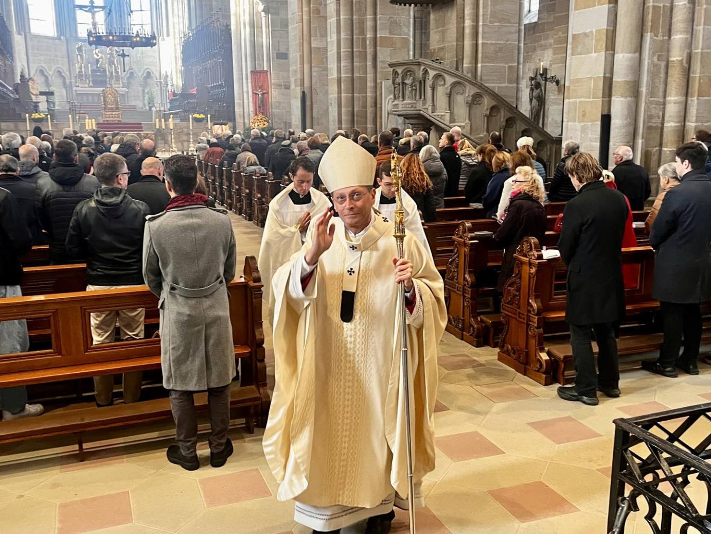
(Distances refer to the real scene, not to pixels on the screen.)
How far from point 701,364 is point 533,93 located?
491 inches

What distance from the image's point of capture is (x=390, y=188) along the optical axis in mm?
5785

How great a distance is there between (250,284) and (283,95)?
24.7 metres

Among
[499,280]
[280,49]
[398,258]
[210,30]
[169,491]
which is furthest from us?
[210,30]

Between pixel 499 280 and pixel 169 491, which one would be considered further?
pixel 499 280

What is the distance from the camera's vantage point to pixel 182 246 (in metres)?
3.92

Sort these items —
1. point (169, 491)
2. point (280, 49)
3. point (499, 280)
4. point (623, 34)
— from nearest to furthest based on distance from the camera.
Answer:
point (169, 491)
point (499, 280)
point (623, 34)
point (280, 49)

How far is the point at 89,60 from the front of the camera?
44.1 metres

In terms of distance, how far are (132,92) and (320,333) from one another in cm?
4766

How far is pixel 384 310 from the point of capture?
10.3ft

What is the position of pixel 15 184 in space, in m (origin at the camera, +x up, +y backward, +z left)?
(0.71, -5.96, 2.93)

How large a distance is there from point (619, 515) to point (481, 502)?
1.45m

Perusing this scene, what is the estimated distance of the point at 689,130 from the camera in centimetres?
980

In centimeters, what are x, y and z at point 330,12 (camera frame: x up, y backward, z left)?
(665, -1806, 65)

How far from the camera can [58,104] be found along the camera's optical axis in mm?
43031

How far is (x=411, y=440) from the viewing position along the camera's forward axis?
291cm

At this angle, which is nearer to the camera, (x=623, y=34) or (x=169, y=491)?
(x=169, y=491)

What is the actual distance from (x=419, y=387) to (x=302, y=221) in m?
2.09

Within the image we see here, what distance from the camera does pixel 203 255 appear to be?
3.97 meters

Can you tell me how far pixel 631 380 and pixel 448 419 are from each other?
5.88 ft

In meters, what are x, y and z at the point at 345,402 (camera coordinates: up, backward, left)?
(-0.63, -3.21, 0.04)

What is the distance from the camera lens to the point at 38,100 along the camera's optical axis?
120 feet
